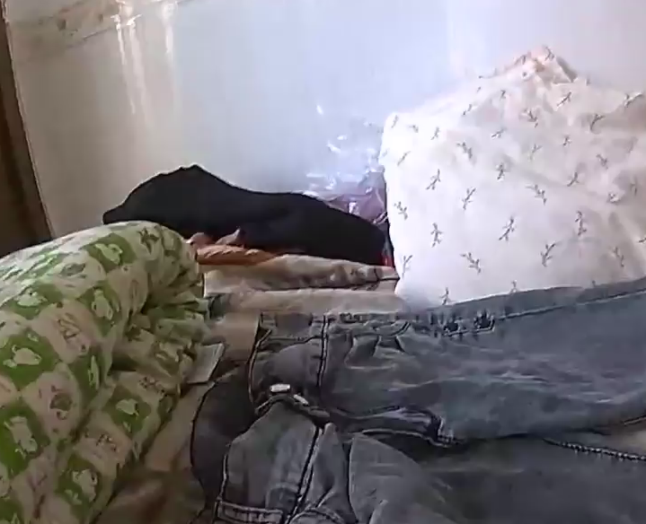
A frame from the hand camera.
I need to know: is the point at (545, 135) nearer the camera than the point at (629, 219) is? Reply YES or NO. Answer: NO
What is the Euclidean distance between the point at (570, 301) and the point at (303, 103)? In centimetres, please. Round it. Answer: 62 centimetres
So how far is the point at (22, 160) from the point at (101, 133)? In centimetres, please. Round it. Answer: 18 centimetres
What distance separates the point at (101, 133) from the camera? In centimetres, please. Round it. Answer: 110 centimetres
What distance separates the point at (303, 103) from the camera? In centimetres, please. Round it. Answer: 96 centimetres
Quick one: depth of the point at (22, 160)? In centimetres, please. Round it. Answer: 106 centimetres
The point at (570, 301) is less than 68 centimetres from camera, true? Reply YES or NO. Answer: YES
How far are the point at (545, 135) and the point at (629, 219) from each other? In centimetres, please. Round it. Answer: 14 centimetres
